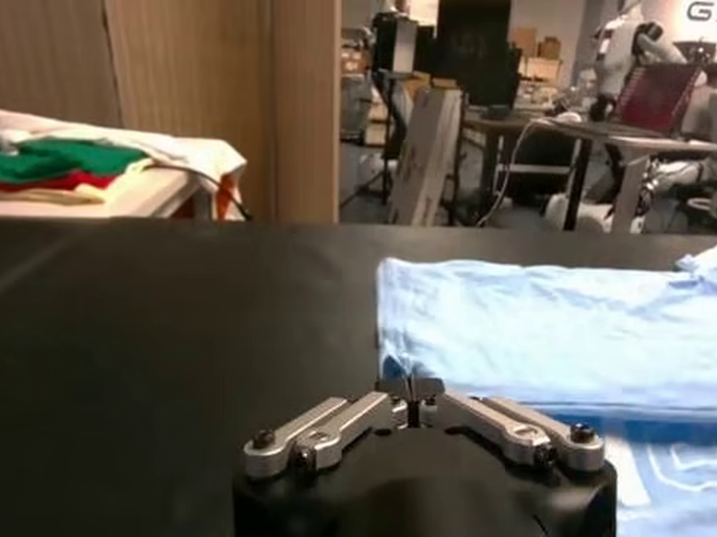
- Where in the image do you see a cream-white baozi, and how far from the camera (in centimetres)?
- I can't see the cream-white baozi here.
